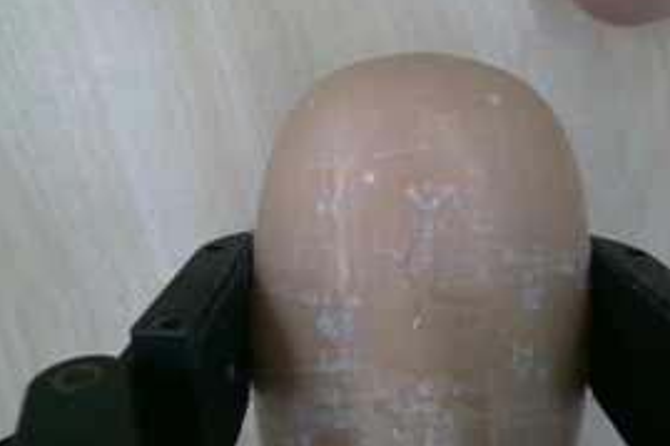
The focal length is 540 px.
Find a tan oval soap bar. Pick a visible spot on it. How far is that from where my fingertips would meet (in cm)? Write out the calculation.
Where the fingertips would meet: at (405, 260), depth ≈ 11.2 cm
Tan oval soap bar: at (419, 240), depth ≈ 7.2 cm
Forward = object depth − fingertip depth = 7.2 − 11.2 = -4.0 cm
Right of the fingertips ≈ -0.1 cm
Down from the fingertips ≈ -0.5 cm
Straight-line distance = √(forward² + right² + down²) = √((-4.0)² + (-0.1)² + (-0.5)²) = 4.0 cm
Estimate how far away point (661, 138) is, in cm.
15.4
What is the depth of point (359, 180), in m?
0.073
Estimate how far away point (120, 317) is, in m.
0.148
